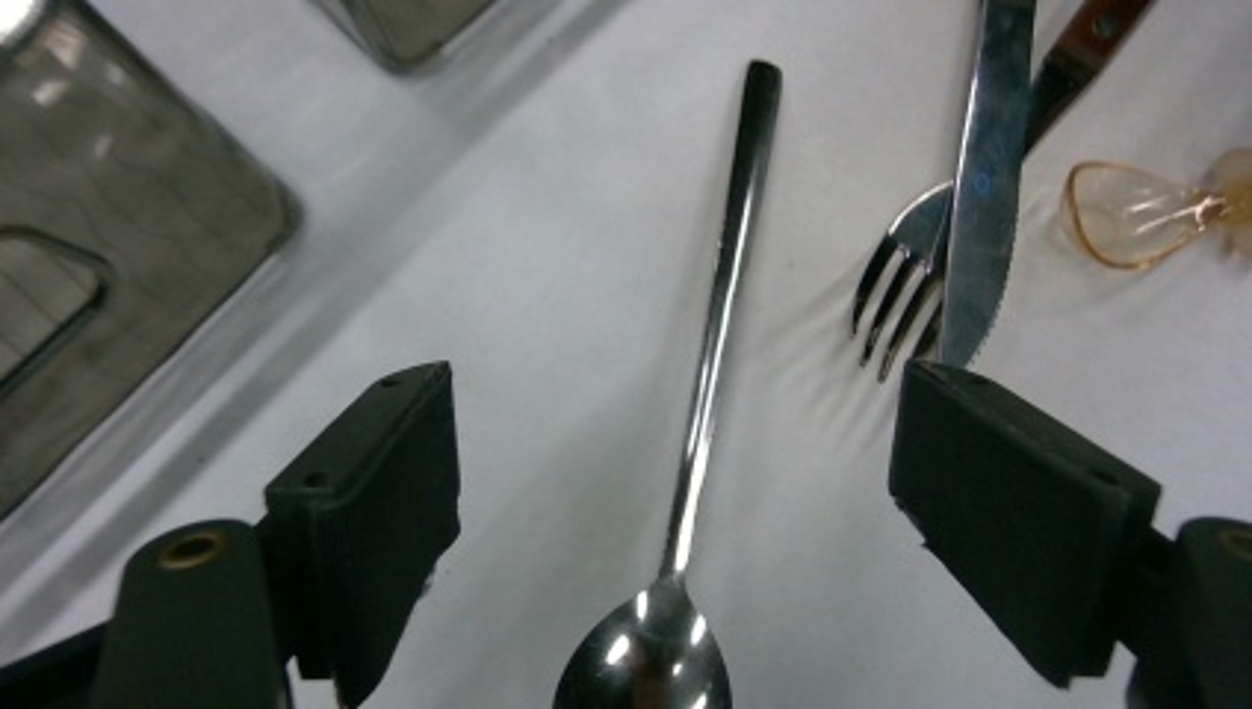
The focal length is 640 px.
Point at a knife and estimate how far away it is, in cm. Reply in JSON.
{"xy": [996, 110], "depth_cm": 15.9}
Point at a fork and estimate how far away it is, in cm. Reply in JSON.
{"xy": [1088, 36], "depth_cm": 16.1}
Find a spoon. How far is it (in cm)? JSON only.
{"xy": [645, 663], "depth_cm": 11.3}
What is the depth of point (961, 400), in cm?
8.4
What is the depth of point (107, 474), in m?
0.147
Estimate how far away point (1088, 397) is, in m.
0.153
